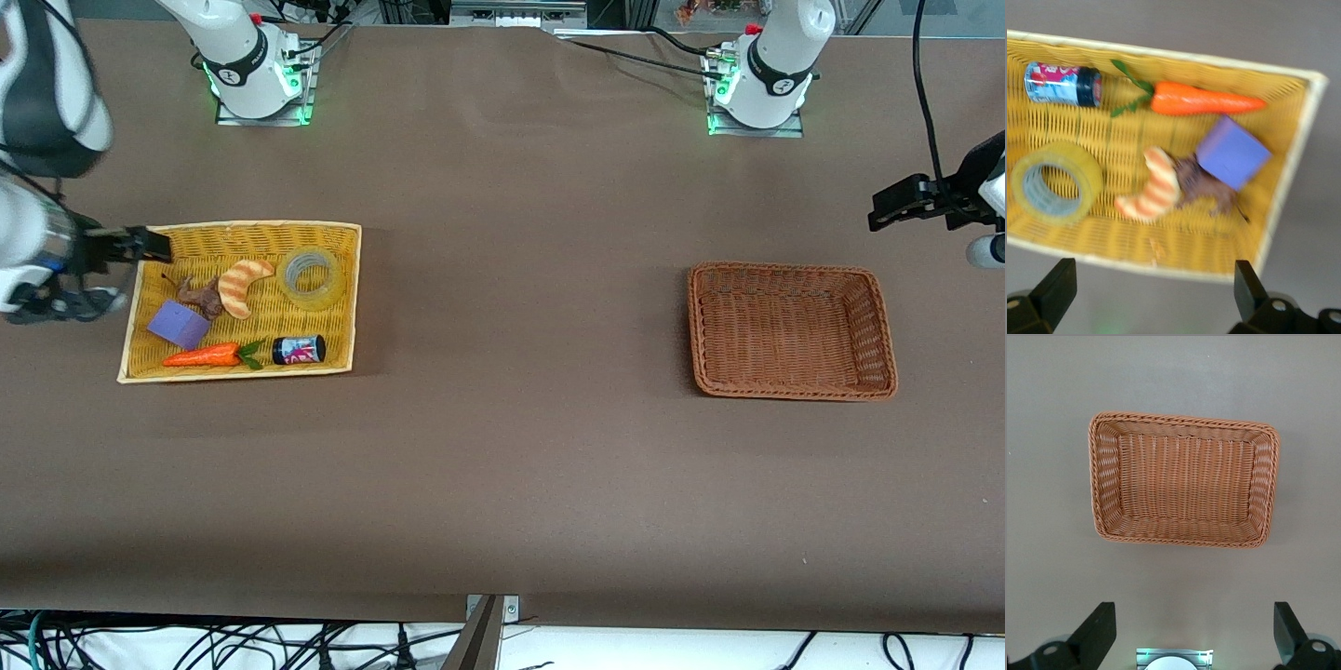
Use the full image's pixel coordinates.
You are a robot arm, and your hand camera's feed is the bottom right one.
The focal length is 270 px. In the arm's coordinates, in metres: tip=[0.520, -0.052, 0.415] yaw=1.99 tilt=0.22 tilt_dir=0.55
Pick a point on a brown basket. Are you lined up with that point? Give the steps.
Brown basket: pixel (1183, 420)
Spot straight below the gripper: (1200, 476)
Error right in the picture ≈ -0.027 m
Error up in the picture ≈ 0.112 m
Picture right, in the arm's axes = (cos(yaw), sin(yaw)) = (cos(1.99), sin(1.99)) = (-0.407, 0.913)
Picture up, in the arm's axes = (-sin(yaw), cos(yaw)) = (-0.913, -0.407)
Move = error right × picture right + error up × picture up = -0.027 × (-0.407, 0.913) + 0.112 × (-0.913, -0.407) = (-0.091, -0.070) m
Goal = tip + move = (0.520, -0.052) + (-0.091, -0.070) = (0.429, -0.122) m
Distance to move = √((-0.091)² + (-0.070)²) = 0.115 m
Lined up (within 0.02 m)? 0.115 ≥ 0.02, so no
